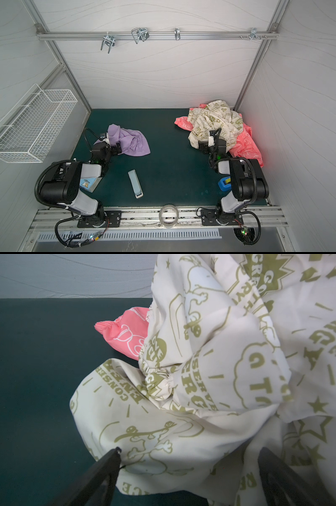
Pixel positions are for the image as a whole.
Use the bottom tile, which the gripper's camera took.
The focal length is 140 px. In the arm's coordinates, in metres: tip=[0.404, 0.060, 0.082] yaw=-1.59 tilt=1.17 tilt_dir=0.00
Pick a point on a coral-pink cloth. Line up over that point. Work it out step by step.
Coral-pink cloth: pixel (126, 330)
Where the gripper would land: (181, 457)
Error right in the picture ≈ -0.095 m
Error up in the picture ≈ 0.189 m
Picture right, in the arm's axes = (cos(yaw), sin(yaw)) = (cos(-1.59), sin(-1.59)) = (-0.019, -1.000)
Picture up, in the arm's axes = (-sin(yaw), cos(yaw)) = (1.000, -0.019)
Move = error right × picture right + error up × picture up = -0.095 × (-0.019, -1.000) + 0.189 × (1.000, -0.019) = (0.191, 0.091) m
Goal = tip + move = (0.404, 0.060) + (0.191, 0.091) = (0.595, 0.151) m
Distance to move = √(0.191² + 0.091²) = 0.212 m
Lined up before the move (within 0.02 m)? 0.212 ≥ 0.02, so no
